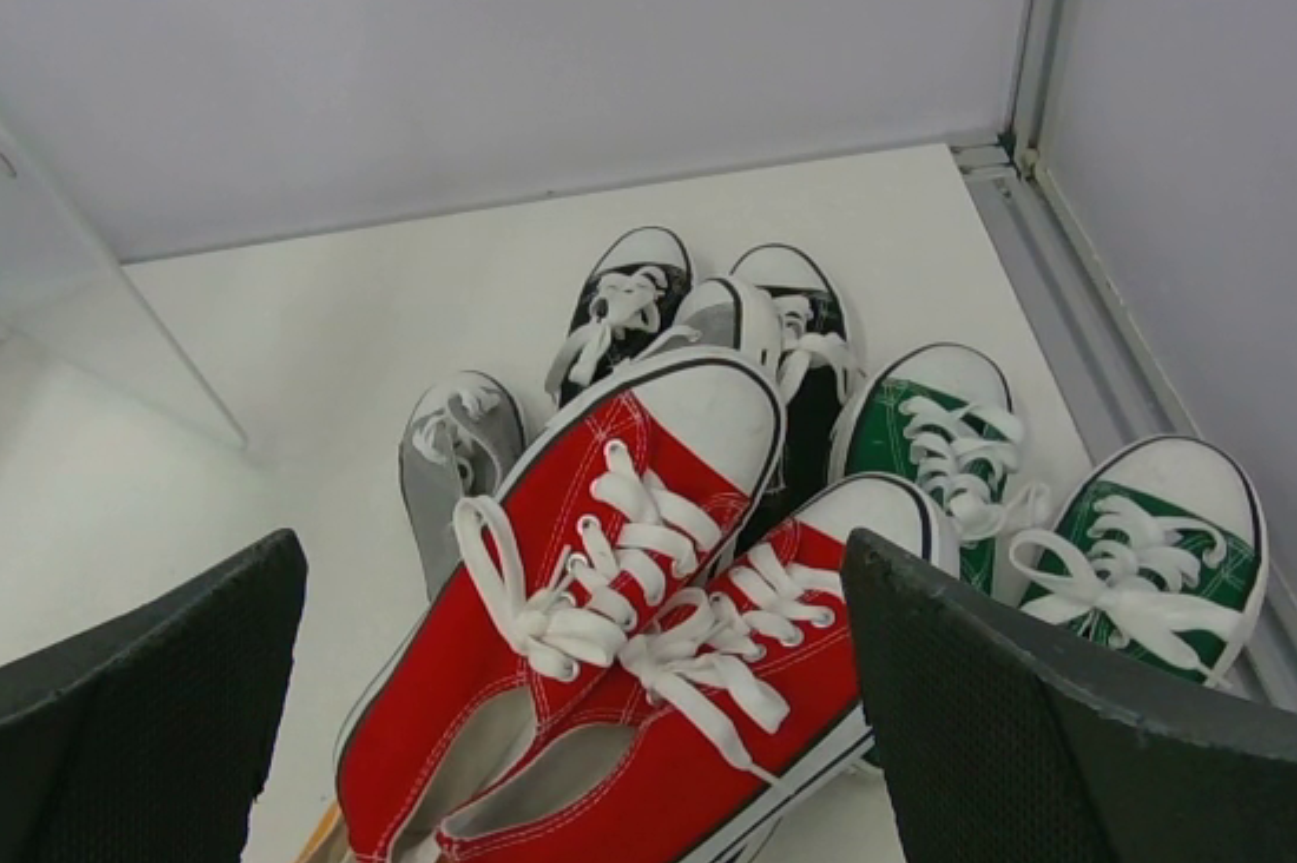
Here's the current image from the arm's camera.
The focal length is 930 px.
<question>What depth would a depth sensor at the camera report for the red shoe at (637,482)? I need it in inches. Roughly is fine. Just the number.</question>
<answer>14</answer>
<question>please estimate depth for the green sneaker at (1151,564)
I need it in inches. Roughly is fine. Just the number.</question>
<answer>16</answer>
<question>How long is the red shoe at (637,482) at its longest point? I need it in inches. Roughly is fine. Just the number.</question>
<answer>9</answer>
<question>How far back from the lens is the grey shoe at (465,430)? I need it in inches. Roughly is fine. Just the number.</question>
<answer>18</answer>
